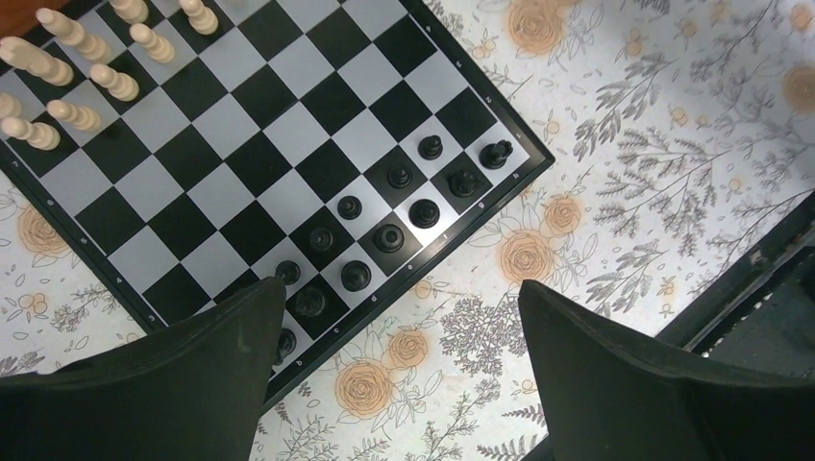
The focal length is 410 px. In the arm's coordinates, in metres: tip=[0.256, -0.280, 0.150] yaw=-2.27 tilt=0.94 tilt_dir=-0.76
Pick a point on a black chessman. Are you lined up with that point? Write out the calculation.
Black chessman: pixel (493, 154)
Where the gripper would land if it went straight down: (388, 275)
Error right in the picture ≈ 0.066 m
Error up in the picture ≈ 0.077 m
Picture right, in the arm's axes = (cos(yaw), sin(yaw)) = (cos(-2.27), sin(-2.27)) = (-0.644, -0.765)
Picture up, in the arm's axes = (-sin(yaw), cos(yaw)) = (0.765, -0.644)
Move = error right × picture right + error up × picture up = 0.066 × (-0.644, -0.765) + 0.077 × (0.765, -0.644) = (0.016, -0.100) m
Goal = tip + move = (0.256, -0.280) + (0.016, -0.100) = (0.272, -0.380) m
Length of the move = √(0.016² + (-0.100)²) = 0.101 m
Lined up (within 0.02 m)? 0.101 ≥ 0.02, so no
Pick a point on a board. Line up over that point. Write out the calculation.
Board: pixel (295, 101)
Where the gripper would land if it went straight down: (388, 275)
Error right in the picture ≈ -0.063 m
Error up in the picture ≈ 0.113 m
Picture right, in the arm's axes = (cos(yaw), sin(yaw)) = (cos(-2.27), sin(-2.27)) = (-0.644, -0.765)
Picture up, in the arm's axes = (-sin(yaw), cos(yaw)) = (0.765, -0.644)
Move = error right × picture right + error up × picture up = -0.063 × (-0.644, -0.765) + 0.113 × (0.765, -0.644) = (0.127, -0.025) m
Goal = tip + move = (0.256, -0.280) + (0.127, -0.025) = (0.383, -0.305) m
Length of the move = √(0.127² + (-0.025)²) = 0.129 m
Lined up to begin with (within 0.02 m)? 0.129 ≥ 0.02, so no
